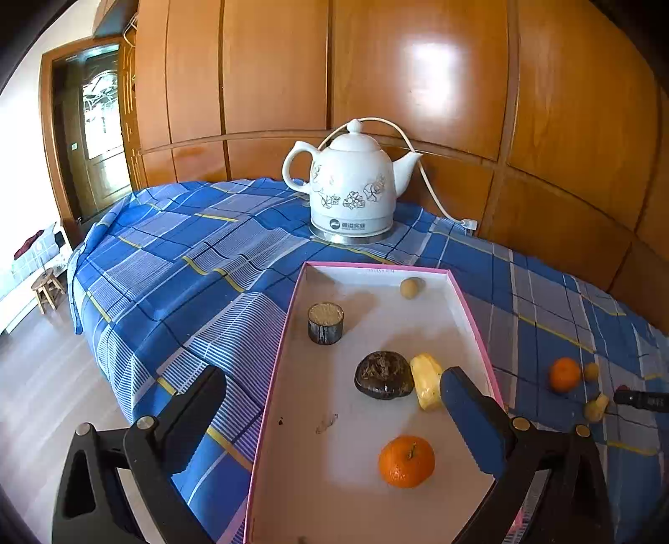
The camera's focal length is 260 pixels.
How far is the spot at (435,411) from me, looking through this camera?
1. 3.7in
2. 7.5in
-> 2.
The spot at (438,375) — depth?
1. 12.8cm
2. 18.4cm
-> 2.
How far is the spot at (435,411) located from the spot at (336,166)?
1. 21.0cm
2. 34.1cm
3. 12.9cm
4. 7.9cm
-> 2.
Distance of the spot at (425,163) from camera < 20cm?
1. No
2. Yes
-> 1.
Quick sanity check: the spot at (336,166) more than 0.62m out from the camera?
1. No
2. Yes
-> 1.
